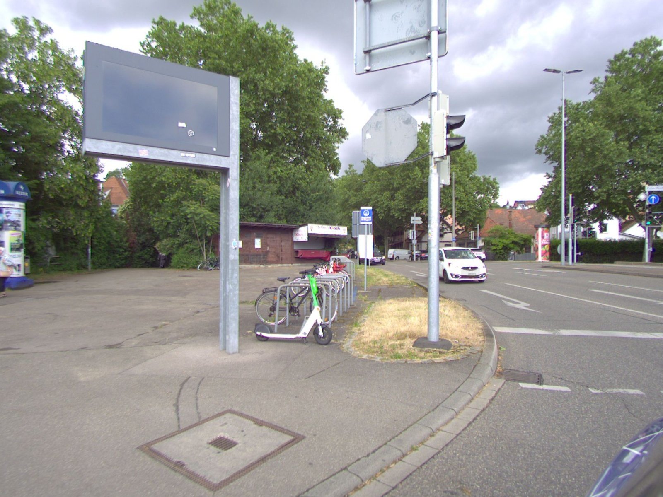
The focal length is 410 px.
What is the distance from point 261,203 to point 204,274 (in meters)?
8.19

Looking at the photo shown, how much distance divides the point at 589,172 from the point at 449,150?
40.8m

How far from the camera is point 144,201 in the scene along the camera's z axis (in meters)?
33.9

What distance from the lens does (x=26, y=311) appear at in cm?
940

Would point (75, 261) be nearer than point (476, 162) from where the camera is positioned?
Yes

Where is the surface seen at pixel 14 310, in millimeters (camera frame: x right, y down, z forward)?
(-7545, 1428, 9351)

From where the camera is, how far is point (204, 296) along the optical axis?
13.5 meters

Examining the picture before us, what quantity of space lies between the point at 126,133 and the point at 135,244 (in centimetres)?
3112

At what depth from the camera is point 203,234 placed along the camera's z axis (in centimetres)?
2335

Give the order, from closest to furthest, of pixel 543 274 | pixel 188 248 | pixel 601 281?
1. pixel 601 281
2. pixel 543 274
3. pixel 188 248

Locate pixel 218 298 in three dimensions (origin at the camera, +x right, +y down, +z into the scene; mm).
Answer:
(-3718, 1573, 13262)

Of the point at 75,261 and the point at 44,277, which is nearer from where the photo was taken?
the point at 44,277

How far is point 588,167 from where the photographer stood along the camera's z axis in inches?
1534

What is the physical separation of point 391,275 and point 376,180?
147 ft

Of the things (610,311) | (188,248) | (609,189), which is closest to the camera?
(610,311)

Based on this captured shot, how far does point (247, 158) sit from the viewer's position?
32.6m

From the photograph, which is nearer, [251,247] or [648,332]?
[648,332]

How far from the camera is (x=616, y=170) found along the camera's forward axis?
126ft

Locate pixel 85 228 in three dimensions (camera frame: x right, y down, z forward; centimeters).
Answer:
(-1388, -106, 2236)

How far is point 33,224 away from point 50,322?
52.3 feet

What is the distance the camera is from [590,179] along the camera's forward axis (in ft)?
134

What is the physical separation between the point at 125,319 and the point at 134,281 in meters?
9.86

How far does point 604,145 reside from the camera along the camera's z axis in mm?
37381
